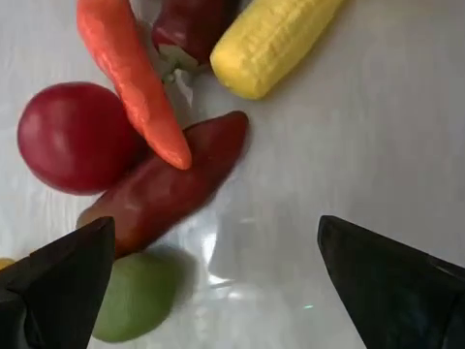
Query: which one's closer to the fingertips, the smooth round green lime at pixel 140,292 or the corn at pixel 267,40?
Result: the smooth round green lime
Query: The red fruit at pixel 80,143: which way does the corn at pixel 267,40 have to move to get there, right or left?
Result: left
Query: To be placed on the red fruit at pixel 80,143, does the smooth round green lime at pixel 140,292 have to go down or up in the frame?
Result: up
